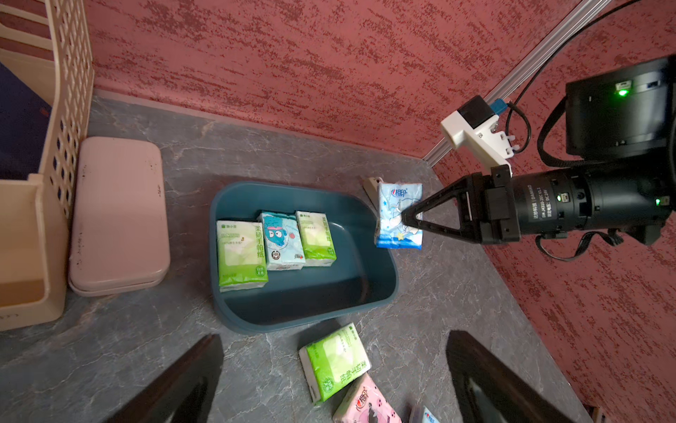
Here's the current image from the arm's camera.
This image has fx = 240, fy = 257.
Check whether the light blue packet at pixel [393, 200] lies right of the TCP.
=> yes
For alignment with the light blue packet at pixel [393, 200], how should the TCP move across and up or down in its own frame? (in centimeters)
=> 6.9 to the right, then 2.9 down
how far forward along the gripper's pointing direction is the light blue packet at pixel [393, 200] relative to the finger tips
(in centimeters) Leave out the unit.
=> 19.3
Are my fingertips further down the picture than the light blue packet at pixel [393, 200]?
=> yes
